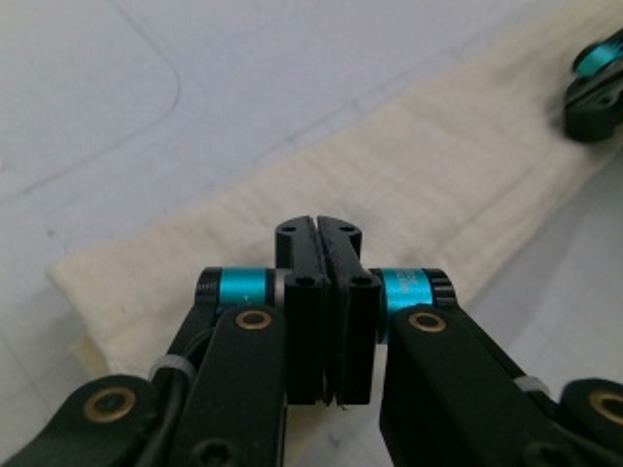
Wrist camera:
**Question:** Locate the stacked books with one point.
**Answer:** I can't see the stacked books here.

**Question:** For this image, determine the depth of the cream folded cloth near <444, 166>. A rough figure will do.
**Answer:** Approximately 177 mm

